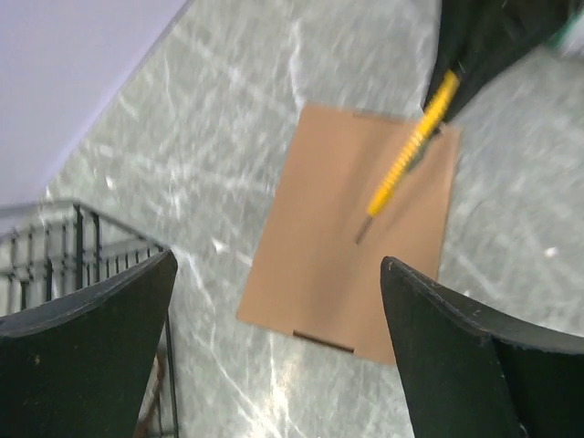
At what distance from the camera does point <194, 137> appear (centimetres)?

51.4 cm

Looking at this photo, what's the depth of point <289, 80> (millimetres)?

522 mm

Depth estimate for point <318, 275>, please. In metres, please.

0.361 m

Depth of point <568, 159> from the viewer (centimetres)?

42.6 cm

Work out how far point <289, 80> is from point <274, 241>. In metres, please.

0.269 m

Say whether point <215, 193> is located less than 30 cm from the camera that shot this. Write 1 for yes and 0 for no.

0

